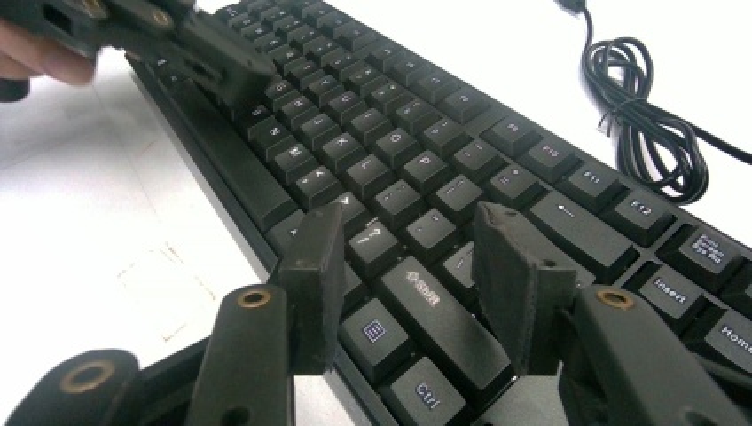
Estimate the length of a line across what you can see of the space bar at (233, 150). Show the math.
Actual span ≈ 1.6 cm
Endpoints: (215, 164), (243, 143)
Span in the image = sqrt((243 - 215)^2 + (164 - 143)^2) = 35 px
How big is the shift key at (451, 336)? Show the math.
Actual span ≈ 4.7 cm
Endpoints: (391, 271), (499, 389)
Span in the image = sqrt((499 - 391)^2 + (389 - 271)^2) = 160 px
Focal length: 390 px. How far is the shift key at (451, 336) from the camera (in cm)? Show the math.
Distance from the camera = focal length * actual span / span in the image = 390 * 4.7 / 160 = 11.5 cm
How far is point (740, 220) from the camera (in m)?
0.154
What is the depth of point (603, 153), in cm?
18.2
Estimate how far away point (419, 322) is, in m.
0.119
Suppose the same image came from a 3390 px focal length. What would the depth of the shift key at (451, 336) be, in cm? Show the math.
Distance from the camera = focal length * actual span / span in the image = 3390 * 4.7 / 160 = 99.6 cm
